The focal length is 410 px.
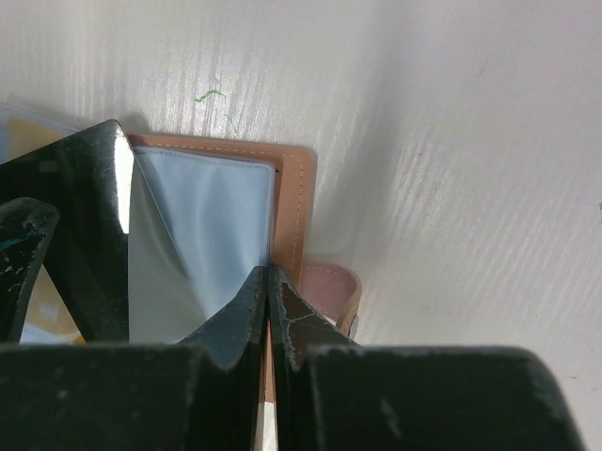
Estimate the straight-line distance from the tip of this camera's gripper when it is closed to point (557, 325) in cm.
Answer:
10.5

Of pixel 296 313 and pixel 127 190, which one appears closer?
pixel 296 313

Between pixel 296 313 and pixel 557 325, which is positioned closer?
pixel 296 313

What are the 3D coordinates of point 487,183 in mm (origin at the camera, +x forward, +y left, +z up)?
(135, -60, 13)

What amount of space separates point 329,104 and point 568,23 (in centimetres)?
6.8

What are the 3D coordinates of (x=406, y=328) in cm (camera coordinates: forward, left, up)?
(15.6, -4.0, -3.9)

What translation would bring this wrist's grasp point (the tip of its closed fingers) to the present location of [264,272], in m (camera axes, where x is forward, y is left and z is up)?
(-0.016, -0.001, 0.002)

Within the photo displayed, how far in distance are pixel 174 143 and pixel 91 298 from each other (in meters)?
0.069

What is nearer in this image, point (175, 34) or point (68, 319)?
point (175, 34)

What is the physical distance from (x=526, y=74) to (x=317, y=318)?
94mm

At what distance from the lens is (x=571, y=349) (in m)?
0.152

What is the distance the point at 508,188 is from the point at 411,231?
1.28 inches

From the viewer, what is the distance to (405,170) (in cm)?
13.6

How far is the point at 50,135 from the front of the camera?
0.459 ft

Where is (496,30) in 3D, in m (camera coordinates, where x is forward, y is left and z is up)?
(0.120, -0.055, 0.056)

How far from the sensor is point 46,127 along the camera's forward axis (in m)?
0.146

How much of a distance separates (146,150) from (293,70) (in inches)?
2.23

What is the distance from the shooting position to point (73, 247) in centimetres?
14.5

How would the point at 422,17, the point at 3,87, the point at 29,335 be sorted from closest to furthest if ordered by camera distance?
the point at 422,17, the point at 3,87, the point at 29,335

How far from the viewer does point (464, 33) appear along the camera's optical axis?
12.1 centimetres

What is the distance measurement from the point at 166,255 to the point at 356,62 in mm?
92

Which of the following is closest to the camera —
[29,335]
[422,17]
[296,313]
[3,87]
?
[296,313]

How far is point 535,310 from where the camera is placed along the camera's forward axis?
0.486 feet

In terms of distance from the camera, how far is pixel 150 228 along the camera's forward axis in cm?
14.2

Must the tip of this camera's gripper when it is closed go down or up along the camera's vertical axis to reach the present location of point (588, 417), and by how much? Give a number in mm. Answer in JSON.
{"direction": "down", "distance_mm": 56}

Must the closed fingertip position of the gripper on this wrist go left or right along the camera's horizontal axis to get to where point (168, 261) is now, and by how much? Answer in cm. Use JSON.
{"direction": "left", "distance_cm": 3.6}

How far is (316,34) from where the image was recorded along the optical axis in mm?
124
